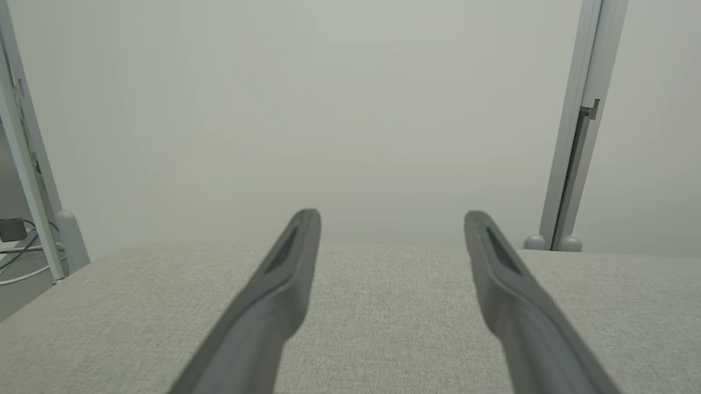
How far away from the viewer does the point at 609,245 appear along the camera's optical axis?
0.69 meters

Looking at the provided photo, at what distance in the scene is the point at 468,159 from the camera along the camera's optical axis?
67.6cm

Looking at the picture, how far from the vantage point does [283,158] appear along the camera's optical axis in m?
0.74

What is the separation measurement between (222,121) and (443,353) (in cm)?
60.7

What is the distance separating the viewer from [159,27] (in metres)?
0.69

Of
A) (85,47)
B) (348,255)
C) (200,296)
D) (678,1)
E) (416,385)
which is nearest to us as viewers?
(416,385)

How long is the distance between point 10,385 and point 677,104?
34.90 inches

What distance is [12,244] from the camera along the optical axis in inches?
49.78

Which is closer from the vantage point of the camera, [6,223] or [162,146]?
[162,146]

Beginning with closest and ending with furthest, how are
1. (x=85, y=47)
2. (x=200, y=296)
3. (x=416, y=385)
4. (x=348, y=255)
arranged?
(x=416, y=385) < (x=200, y=296) < (x=348, y=255) < (x=85, y=47)

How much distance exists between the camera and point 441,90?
0.64 m

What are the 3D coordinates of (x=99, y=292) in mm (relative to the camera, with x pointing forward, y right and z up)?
(400, -241, -93)

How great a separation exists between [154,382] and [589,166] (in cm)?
69.6

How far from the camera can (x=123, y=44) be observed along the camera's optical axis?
2.342ft

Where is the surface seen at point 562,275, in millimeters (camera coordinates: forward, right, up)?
(368, 218, -81)

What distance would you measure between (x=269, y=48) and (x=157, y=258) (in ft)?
1.28

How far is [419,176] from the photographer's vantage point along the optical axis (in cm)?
70.6

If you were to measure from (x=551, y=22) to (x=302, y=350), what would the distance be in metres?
0.59

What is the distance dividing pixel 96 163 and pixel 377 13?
2.079ft

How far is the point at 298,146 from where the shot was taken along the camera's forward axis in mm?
730

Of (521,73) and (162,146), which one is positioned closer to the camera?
(521,73)

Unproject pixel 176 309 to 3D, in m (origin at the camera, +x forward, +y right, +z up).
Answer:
(0.356, -0.151, -0.098)

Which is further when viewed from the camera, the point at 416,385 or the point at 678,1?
the point at 678,1
